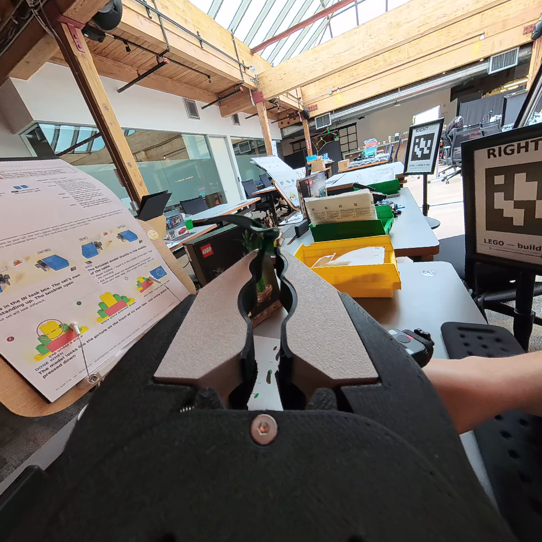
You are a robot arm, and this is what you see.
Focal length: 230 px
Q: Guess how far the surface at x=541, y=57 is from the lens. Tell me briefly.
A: Depth: 4322 mm.
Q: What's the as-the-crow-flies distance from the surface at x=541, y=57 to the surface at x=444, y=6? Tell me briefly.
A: 2196 mm
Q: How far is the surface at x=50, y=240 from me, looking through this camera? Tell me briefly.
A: The camera is 376 mm from the surface at x=50, y=240.
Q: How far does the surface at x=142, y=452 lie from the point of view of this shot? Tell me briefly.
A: 47 mm from the camera.
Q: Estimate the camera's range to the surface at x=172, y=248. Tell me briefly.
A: About 1926 mm from the camera.
